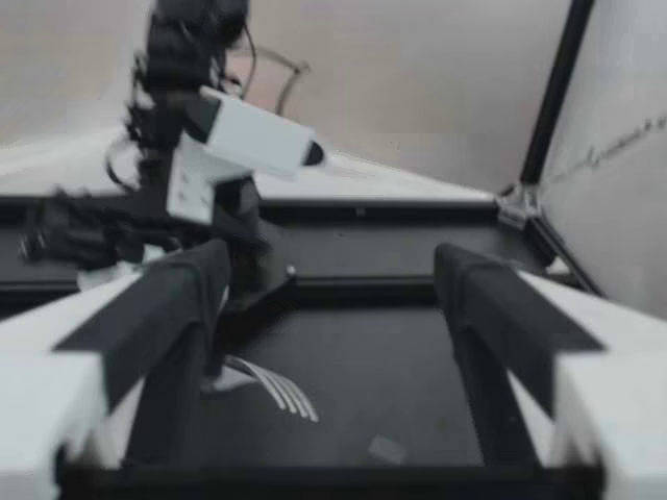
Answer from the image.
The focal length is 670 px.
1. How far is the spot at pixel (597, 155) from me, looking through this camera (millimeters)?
716mm
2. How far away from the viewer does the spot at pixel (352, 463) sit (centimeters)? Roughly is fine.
51cm
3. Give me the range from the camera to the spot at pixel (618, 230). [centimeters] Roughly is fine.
68cm
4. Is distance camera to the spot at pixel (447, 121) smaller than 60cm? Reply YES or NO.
NO
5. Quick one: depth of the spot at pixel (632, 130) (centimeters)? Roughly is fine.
65cm
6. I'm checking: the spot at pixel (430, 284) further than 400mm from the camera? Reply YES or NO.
YES
